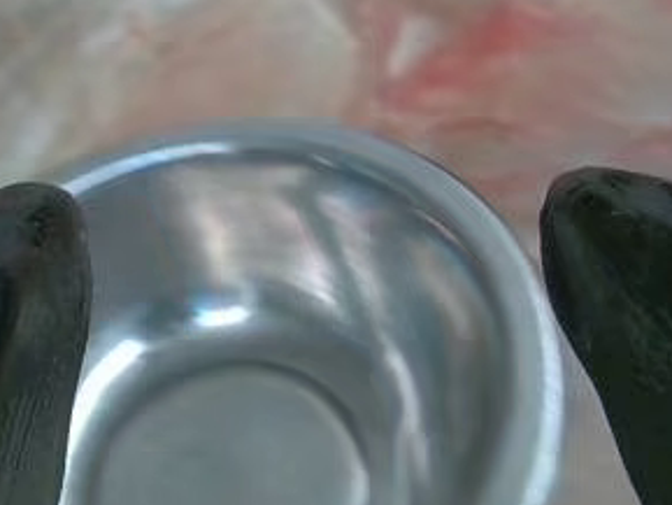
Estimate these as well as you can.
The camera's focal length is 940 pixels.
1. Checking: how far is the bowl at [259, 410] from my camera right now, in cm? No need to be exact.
around 19 centimetres
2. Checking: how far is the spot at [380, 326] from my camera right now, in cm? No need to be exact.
around 19 centimetres
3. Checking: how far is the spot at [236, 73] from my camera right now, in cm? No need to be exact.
around 29 centimetres
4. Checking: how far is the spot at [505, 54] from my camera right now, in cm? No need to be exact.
around 27 centimetres
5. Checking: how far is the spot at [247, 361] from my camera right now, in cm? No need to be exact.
around 20 centimetres
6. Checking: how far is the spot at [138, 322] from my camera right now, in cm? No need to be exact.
around 20 centimetres
